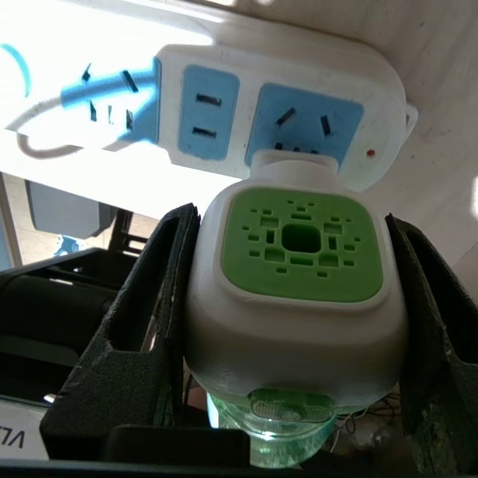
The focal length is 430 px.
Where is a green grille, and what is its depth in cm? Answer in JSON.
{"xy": [302, 251], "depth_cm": 9.6}
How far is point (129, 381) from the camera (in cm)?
7.1
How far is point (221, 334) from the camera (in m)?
0.082
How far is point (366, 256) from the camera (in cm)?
8.9
